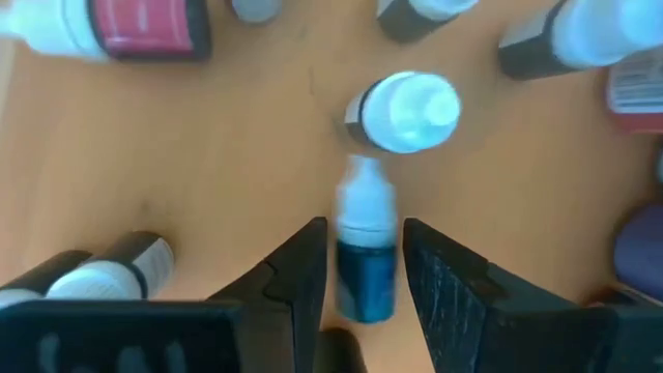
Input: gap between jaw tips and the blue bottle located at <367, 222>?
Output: about 0.014 m
